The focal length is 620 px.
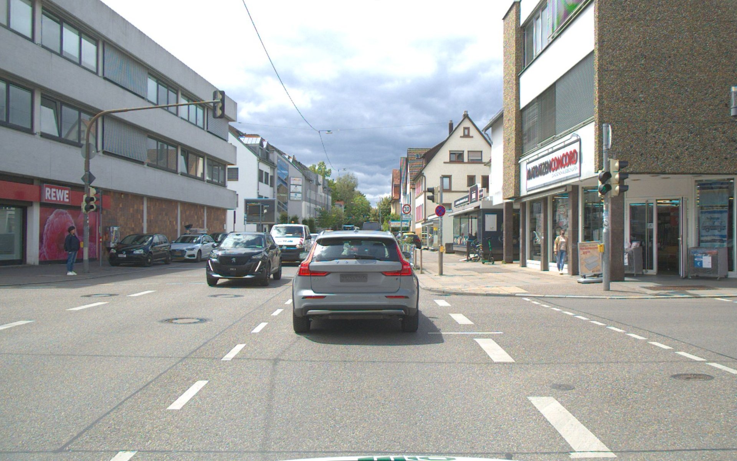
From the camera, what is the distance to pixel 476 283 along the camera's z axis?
17.9 metres

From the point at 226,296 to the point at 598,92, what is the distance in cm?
1110

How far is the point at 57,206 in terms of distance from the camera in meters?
27.7

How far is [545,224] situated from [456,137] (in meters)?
43.4

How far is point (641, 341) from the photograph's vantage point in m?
8.18

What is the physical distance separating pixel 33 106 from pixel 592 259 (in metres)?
23.0

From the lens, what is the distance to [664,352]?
7469mm

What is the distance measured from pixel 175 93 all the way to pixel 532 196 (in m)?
27.1

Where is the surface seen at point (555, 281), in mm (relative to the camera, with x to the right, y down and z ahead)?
(5260, 1525, 18059)

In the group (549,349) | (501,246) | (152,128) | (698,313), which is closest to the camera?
(549,349)

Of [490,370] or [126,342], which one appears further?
[126,342]

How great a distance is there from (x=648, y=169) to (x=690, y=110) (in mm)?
1937

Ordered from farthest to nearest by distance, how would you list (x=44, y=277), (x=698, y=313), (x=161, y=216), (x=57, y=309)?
1. (x=161, y=216)
2. (x=44, y=277)
3. (x=57, y=309)
4. (x=698, y=313)

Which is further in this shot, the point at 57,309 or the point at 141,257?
the point at 141,257

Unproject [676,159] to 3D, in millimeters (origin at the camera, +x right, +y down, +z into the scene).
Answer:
(8201, -1744, 16819)

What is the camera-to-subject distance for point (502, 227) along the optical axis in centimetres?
3380

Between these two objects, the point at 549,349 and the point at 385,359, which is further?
the point at 549,349

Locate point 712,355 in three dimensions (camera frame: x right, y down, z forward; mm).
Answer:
(3941, 1429, 7221)

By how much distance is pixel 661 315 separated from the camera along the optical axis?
10.7 m

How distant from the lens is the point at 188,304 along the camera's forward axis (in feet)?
42.2

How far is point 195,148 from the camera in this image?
1709 inches

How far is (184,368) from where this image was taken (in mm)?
6815

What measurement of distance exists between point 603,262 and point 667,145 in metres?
3.45
